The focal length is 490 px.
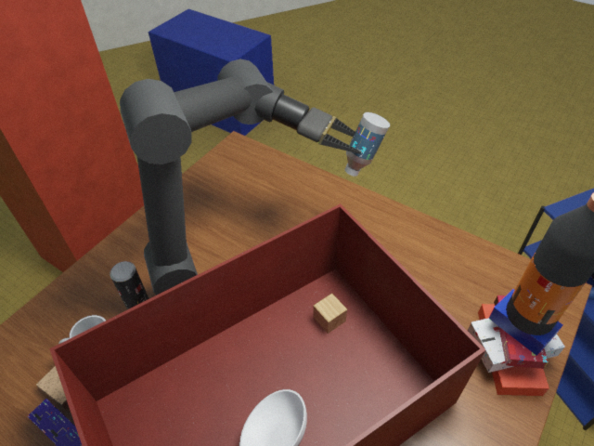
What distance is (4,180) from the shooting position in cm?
190.2

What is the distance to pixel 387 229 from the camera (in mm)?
1272

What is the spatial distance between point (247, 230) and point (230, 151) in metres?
0.325

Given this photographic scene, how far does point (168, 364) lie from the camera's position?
3.381 feet

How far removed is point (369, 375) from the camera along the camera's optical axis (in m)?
1.006

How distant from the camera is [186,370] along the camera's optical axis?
1022mm

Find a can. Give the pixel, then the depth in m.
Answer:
[128, 283], 1.031 m

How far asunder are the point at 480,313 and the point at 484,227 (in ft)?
4.942

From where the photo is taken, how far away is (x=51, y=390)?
0.975m

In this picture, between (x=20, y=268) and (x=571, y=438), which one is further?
(x=20, y=268)

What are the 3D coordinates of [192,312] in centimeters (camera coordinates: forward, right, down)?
(97.2, -20.6, 17.7)

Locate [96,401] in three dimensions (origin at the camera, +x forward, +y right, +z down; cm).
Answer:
(97.6, -39.8, 35.4)

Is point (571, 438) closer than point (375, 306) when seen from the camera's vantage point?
No

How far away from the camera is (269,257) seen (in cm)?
100.1

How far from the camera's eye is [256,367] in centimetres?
102.3

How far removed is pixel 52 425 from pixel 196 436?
26.7 cm

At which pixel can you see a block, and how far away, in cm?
[329, 313], 104.6 cm

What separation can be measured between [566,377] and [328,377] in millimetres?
1394

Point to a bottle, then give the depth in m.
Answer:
[366,142], 0.958 m

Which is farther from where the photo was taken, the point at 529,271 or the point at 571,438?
the point at 571,438
